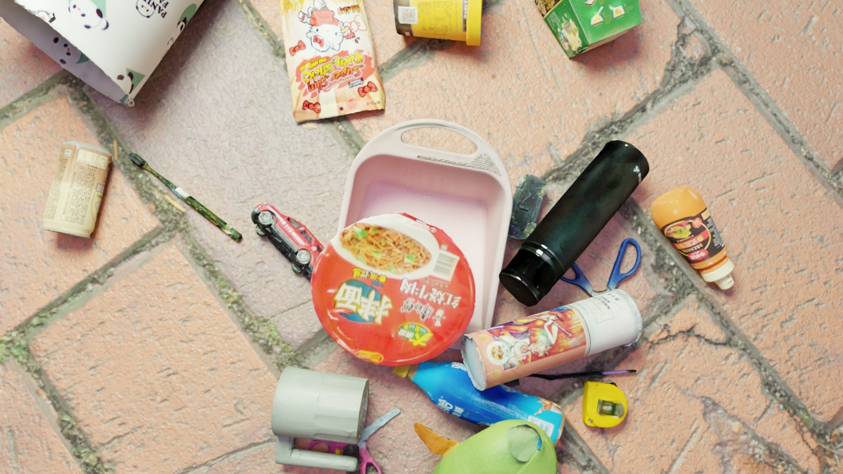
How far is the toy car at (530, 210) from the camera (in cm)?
81.0
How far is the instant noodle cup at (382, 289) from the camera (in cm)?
72.7
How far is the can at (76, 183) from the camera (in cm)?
77.6
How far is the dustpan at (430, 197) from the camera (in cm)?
74.6
